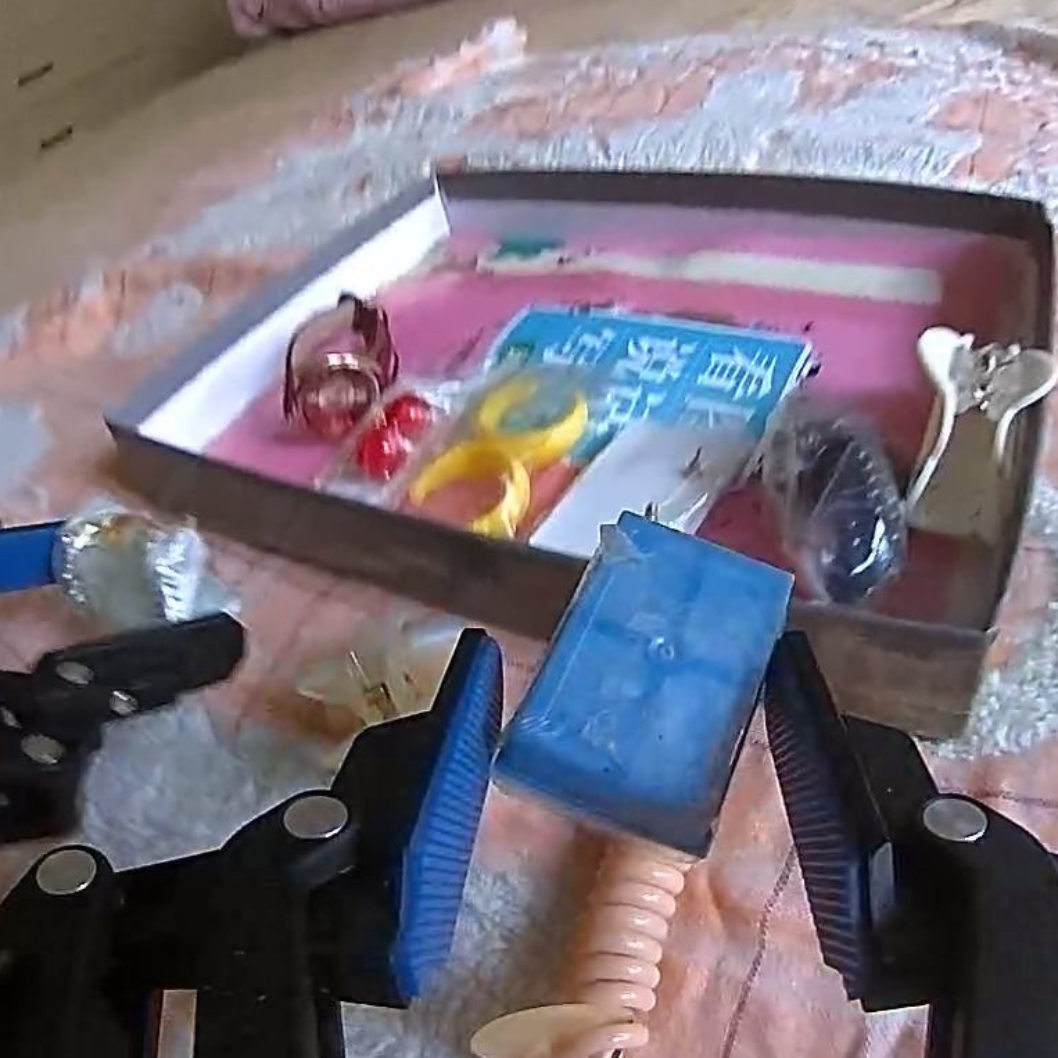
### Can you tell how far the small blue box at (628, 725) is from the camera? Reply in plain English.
From the lens, the small blue box at (628, 725) is about 11 centimetres away.

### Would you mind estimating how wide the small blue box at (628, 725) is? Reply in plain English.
The width across the small blue box at (628, 725) works out to 3 centimetres.

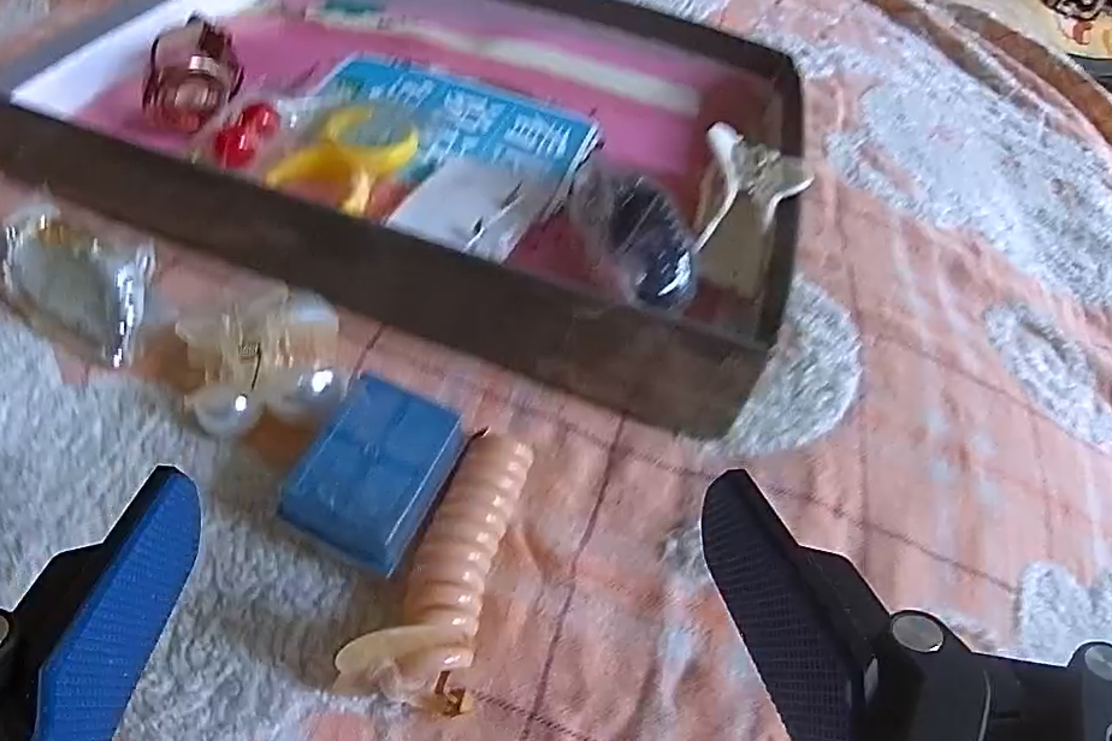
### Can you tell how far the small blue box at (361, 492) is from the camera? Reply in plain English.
From the lens, the small blue box at (361, 492) is about 16 centimetres away.

